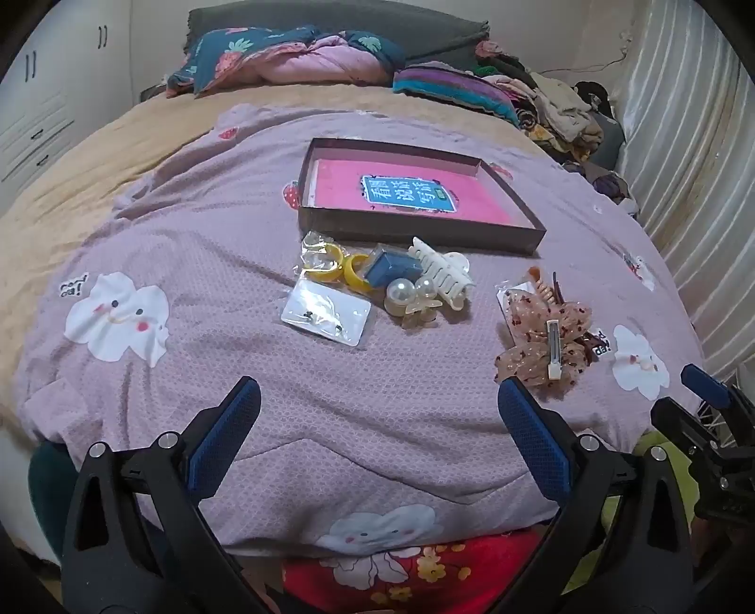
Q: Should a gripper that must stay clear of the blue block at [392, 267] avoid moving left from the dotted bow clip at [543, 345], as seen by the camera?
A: yes
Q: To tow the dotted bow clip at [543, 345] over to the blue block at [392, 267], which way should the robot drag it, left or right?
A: left
